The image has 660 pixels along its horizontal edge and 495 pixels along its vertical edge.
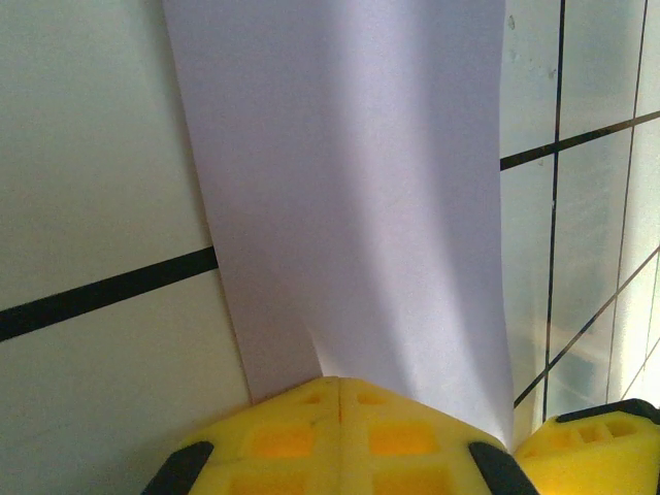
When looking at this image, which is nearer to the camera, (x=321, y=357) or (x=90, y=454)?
(x=90, y=454)

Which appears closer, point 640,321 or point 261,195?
point 261,195

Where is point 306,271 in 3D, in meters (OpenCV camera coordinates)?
(-0.004, 0.005, 0.085)

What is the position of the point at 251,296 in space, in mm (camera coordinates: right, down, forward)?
(-14, 9, 77)

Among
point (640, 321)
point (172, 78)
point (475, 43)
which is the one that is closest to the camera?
point (172, 78)

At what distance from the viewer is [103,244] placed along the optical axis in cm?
5.9

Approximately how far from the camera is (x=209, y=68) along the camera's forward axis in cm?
6.5

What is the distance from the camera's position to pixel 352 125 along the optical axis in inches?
3.42

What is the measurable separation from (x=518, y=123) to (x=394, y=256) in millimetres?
71

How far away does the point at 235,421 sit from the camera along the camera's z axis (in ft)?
0.233

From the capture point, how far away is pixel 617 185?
0.703 ft

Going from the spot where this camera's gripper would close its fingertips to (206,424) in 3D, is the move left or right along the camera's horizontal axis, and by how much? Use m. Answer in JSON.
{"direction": "left", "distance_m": 0.024}

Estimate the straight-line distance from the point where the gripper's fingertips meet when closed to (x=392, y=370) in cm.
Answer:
2.2

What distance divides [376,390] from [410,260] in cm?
3.7

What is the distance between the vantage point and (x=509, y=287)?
148 mm

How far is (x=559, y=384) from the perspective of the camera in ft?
0.663

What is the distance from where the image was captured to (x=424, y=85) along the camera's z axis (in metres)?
0.100

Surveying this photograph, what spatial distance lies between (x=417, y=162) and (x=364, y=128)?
0.80 inches

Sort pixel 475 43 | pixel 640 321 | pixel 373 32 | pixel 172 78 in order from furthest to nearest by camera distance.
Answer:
pixel 640 321 > pixel 475 43 > pixel 373 32 > pixel 172 78

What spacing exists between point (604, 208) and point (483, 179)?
124 mm

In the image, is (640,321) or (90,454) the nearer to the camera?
(90,454)

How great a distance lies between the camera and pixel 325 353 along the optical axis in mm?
92

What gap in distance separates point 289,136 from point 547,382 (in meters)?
0.178

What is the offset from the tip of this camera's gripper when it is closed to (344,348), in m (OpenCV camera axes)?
(0.003, -0.011, 0.002)

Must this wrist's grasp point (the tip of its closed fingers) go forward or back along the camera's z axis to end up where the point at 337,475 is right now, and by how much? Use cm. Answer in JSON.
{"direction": "back", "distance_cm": 3.7}

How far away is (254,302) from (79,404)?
0.104 ft

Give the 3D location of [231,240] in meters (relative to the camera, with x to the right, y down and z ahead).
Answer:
(-0.017, -0.002, 0.073)
